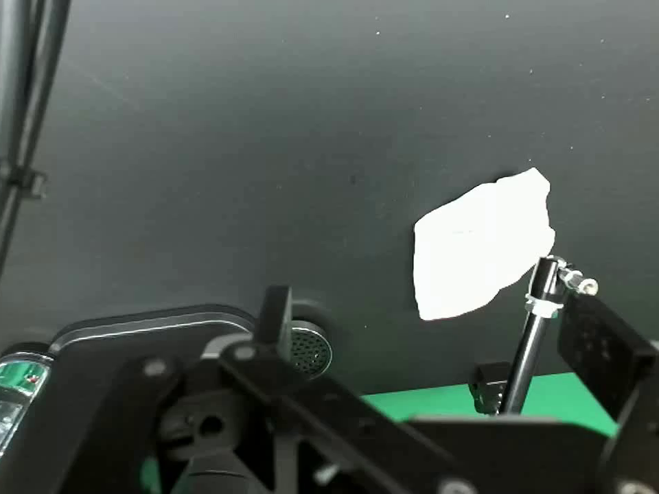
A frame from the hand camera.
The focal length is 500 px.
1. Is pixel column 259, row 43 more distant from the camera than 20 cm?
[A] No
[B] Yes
[B] Yes
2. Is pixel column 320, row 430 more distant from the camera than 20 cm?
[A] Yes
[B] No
[B] No
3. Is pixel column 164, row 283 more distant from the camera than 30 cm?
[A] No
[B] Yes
[B] Yes
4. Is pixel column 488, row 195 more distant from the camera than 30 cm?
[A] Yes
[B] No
[A] Yes
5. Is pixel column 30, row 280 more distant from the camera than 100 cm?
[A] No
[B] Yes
[A] No
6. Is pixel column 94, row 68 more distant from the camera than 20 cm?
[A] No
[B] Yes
[B] Yes
